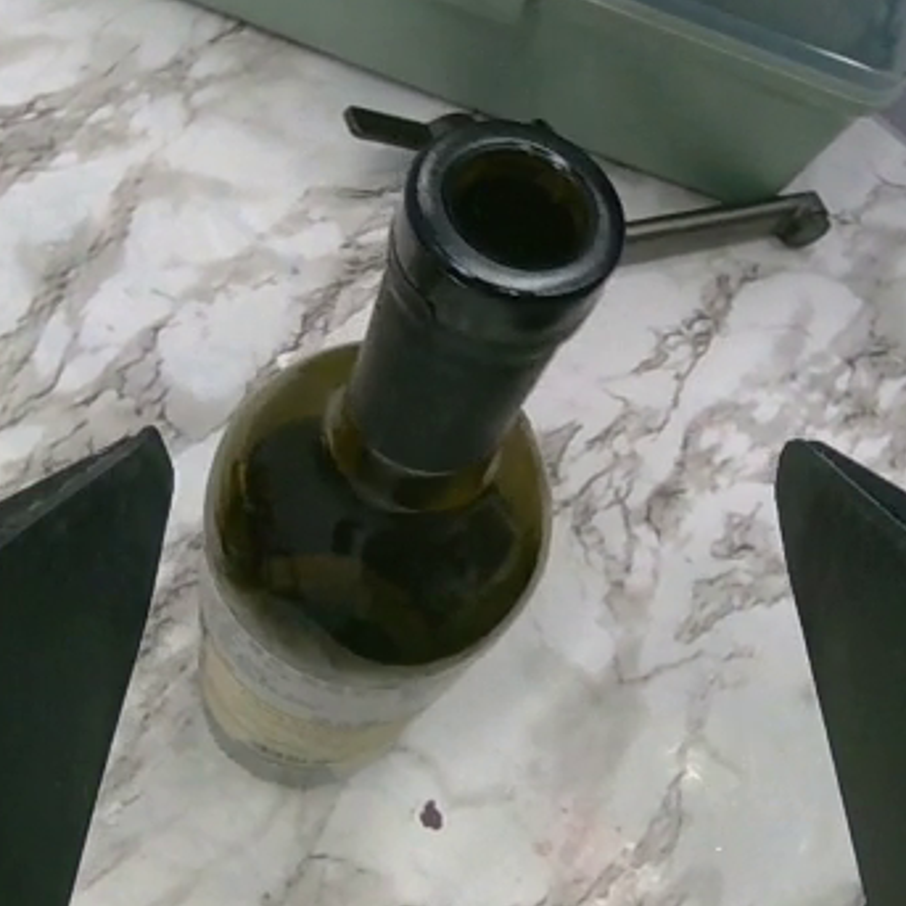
Q: am I lined up on the bottle to within 3.4 centimetres
Answer yes or no.
A: No.
Q: Range to the bottle (cm)? A rough figure will do. Digits only.
A: 19
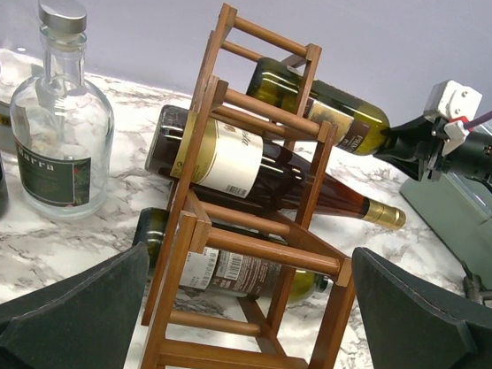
Q: Range to the wine bottle near 361,122 (cm)? A rough figure will do. Digits only.
A: 47
